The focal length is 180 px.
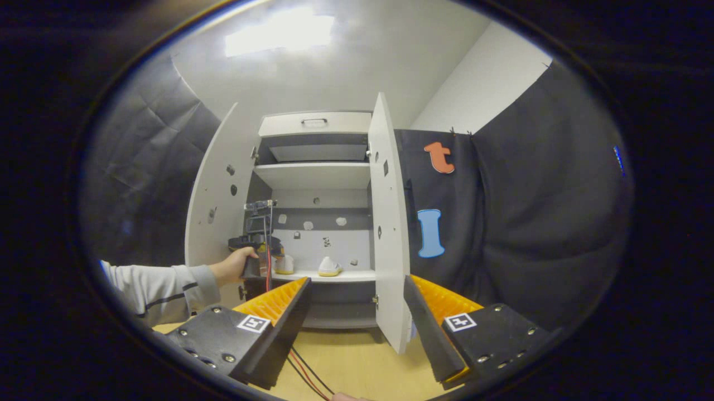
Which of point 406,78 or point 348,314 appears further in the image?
point 406,78

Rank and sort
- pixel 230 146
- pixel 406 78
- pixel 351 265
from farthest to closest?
pixel 406 78, pixel 351 265, pixel 230 146

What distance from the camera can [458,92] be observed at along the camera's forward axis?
1434 millimetres

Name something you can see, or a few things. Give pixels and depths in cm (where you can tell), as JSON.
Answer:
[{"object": "wooden floor", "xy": [363, 362]}, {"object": "open cabinet", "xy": [314, 172], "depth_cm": 75.3}, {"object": "drawer", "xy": [314, 123], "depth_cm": 73.0}, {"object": "grey sleeve", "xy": [162, 289]}]

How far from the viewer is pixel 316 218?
35.32 inches

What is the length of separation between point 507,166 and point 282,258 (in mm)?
1382

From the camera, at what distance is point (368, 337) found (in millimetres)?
541

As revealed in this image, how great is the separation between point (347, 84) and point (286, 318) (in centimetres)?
248.3

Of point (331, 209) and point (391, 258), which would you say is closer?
point (391, 258)

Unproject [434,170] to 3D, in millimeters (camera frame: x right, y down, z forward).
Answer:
(531, -266, 1146)

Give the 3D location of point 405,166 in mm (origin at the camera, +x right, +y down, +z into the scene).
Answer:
(323, -296, 1166)

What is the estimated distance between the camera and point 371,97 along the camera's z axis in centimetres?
205.9

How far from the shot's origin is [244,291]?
18.21 inches

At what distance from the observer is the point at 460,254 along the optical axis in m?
0.97

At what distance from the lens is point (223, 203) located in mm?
431

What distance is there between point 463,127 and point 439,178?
90.5cm

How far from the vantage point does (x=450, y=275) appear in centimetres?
93.4

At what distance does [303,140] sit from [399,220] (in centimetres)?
64.9
